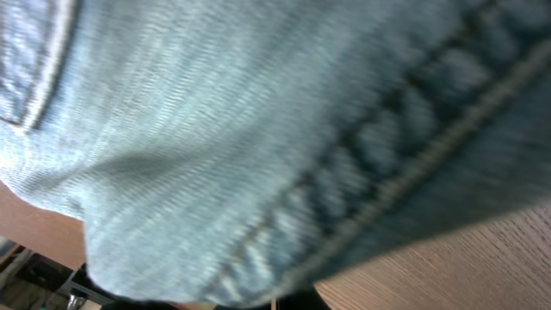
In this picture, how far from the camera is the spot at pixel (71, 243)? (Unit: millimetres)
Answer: 252
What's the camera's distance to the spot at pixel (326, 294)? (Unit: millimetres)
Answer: 189
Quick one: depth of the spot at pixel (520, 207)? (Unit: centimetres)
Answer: 9.8
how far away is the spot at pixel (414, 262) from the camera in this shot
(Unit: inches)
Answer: 5.4
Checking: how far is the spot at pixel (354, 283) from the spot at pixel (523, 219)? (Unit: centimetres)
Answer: 9.6
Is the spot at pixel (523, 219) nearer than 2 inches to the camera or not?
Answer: No
